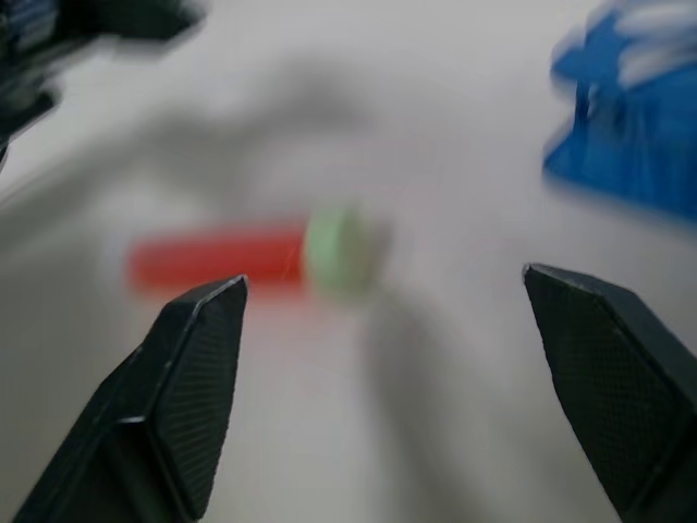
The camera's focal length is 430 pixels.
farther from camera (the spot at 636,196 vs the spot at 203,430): The spot at 636,196
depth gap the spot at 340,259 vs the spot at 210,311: 0.069 meters
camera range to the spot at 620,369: 0.066 meters
